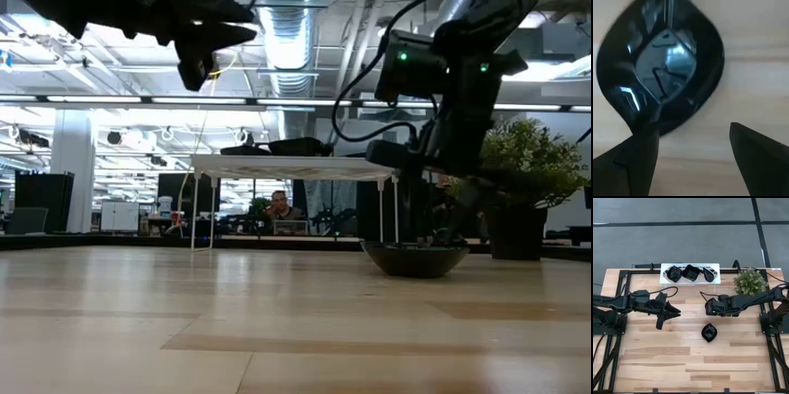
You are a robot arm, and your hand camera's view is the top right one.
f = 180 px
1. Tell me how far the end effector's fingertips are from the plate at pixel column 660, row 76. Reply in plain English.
Measured at the fingertips, my distance to the plate at pixel column 660, row 76 is 1.7 inches.
